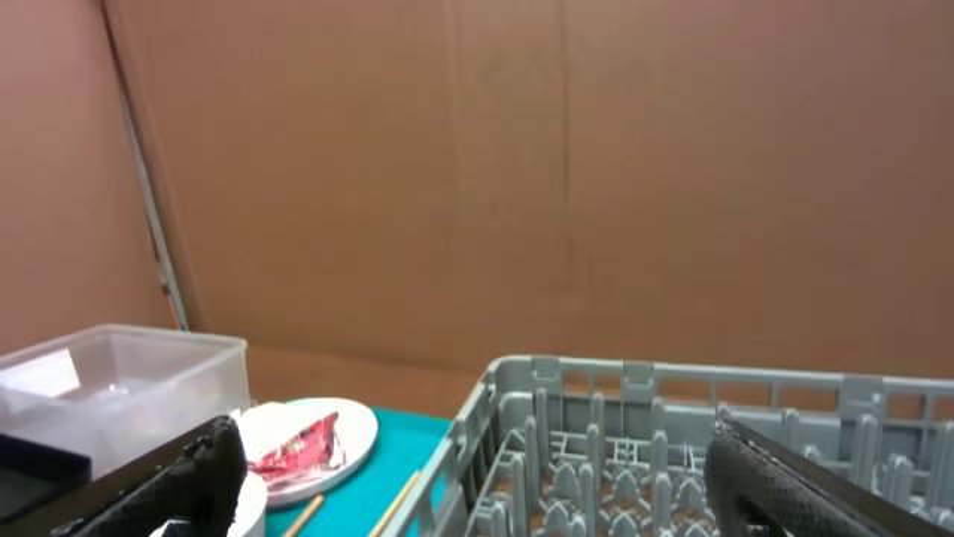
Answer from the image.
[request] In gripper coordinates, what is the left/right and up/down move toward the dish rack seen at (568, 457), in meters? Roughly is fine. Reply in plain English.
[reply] The sideways and vertical offset from the gripper's axis to the dish rack seen at (568, 457) is 0.09 m to the right and 0.30 m down.
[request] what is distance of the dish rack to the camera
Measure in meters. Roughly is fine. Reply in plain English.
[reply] The distance between the lens and the dish rack is 0.48 m.
